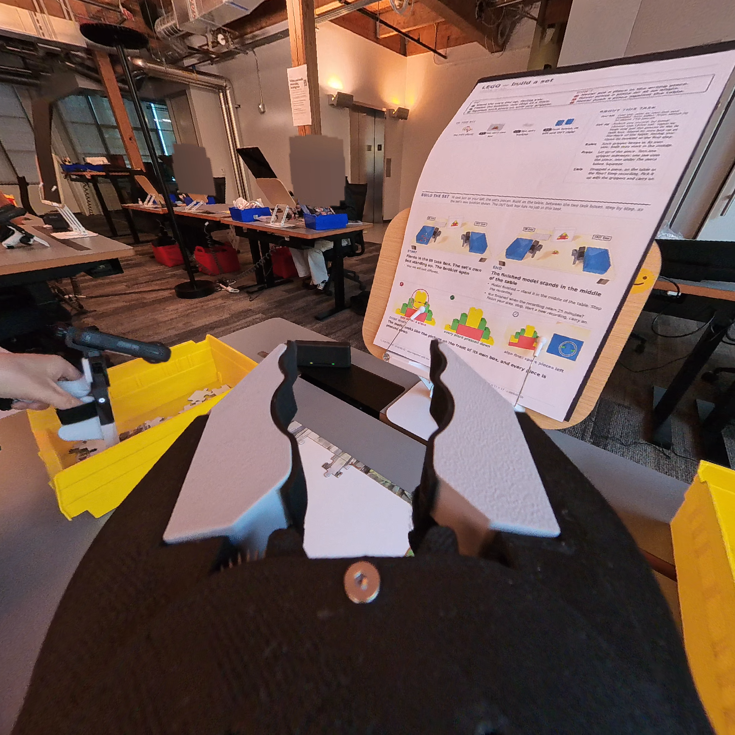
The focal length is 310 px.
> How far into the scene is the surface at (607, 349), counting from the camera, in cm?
Close to 33.1 cm.
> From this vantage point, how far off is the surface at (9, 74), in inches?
I'd say 186.3 in.
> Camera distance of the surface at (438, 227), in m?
That's 0.430 m.
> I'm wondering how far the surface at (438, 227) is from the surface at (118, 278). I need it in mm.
It's about 4497 mm.
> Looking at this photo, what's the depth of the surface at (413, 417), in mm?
The depth is 567 mm.
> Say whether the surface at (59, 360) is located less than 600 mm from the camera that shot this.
Yes
